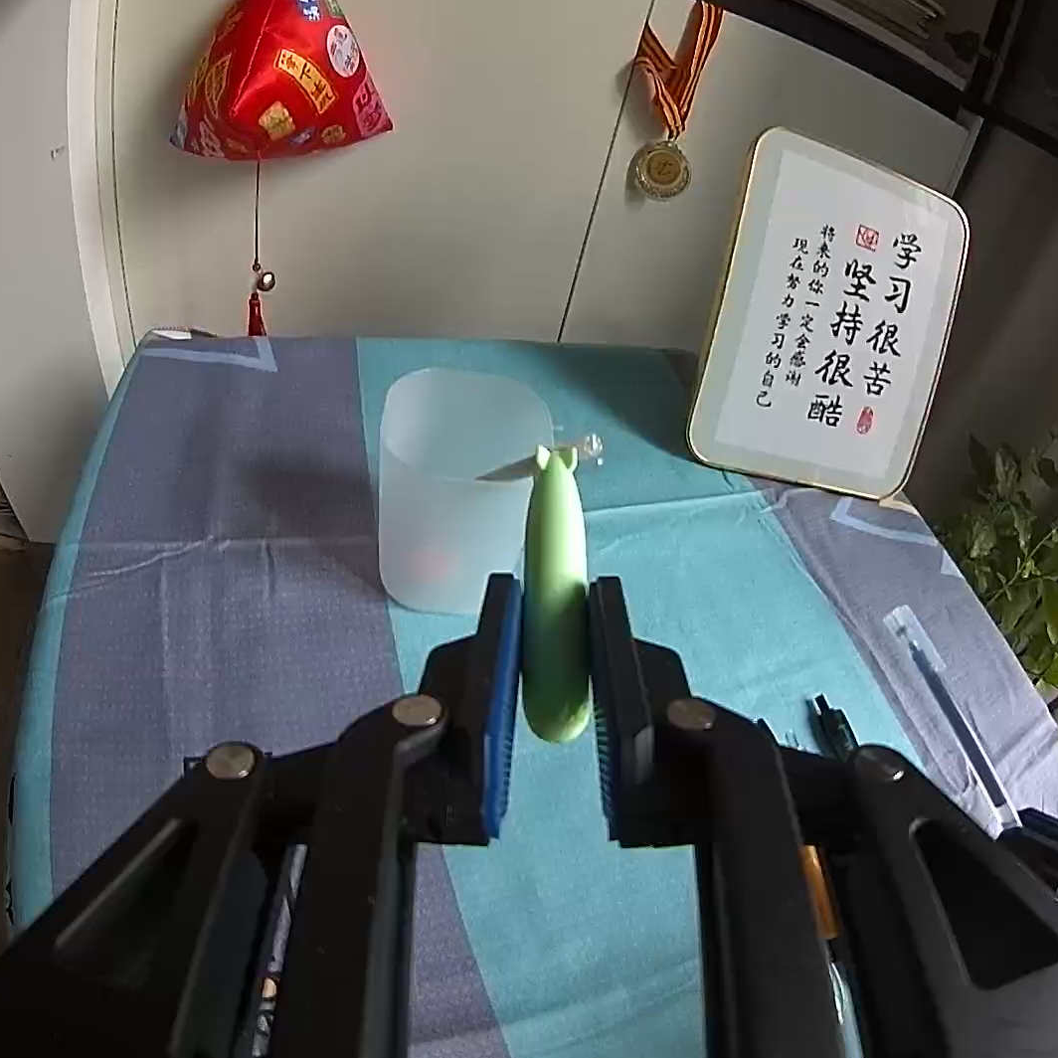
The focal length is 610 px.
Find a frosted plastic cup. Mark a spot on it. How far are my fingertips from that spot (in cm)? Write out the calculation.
Where the fingertips would meet: at (561, 600), depth ≈ 13.1 cm
Frosted plastic cup: at (450, 526), depth ≈ 24.1 cm
Ahead = object depth − fingertip depth = 24.1 − 13.1 = 11.0 cm
Right of the fingertips ≈ -4.5 cm
Down from the fingertips ≈ -0.1 cm
Distance = √(ahead² + right² + down²) = √(11.0² + (-4.5)² + (-0.1)²) = 11.9 cm
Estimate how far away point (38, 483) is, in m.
0.59
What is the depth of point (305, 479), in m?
0.32
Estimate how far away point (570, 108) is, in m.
0.55
